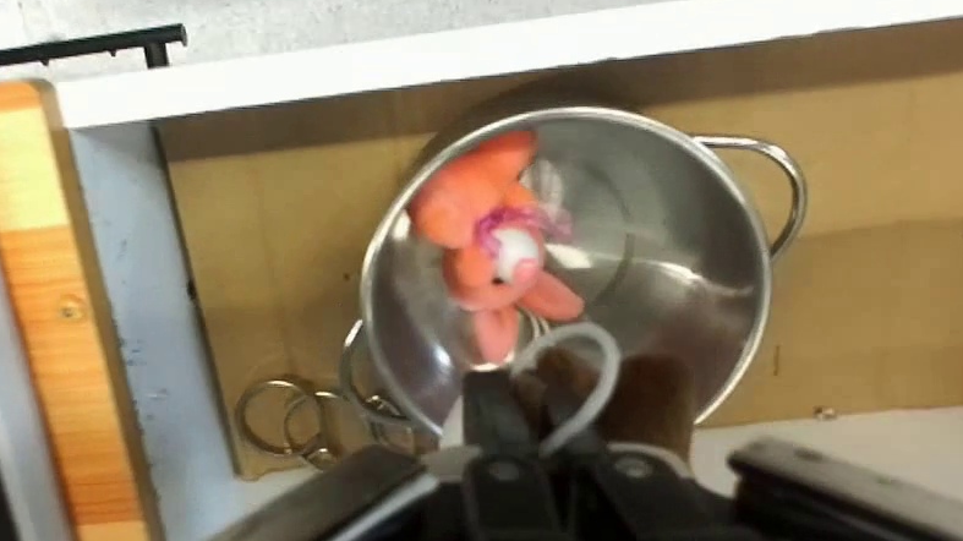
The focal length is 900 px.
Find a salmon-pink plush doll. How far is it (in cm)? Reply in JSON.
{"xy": [476, 212], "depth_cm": 28.5}
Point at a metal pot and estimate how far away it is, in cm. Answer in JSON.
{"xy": [667, 255], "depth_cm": 30.4}
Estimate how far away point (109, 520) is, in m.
0.27
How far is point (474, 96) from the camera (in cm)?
30.2
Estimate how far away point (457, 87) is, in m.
0.30
